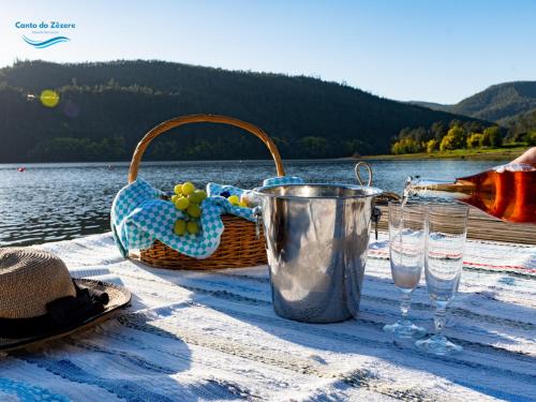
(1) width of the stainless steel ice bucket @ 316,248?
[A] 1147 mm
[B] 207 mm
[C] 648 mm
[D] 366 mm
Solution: B
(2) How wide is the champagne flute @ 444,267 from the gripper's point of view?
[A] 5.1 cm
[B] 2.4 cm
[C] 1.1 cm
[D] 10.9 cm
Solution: A
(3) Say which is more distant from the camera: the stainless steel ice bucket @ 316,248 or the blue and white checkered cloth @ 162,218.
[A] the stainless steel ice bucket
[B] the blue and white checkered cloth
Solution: B
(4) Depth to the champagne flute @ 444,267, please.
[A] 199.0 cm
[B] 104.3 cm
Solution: B
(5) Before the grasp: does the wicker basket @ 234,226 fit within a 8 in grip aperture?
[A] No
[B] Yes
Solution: A
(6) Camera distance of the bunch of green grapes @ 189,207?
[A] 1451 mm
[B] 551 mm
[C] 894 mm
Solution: A
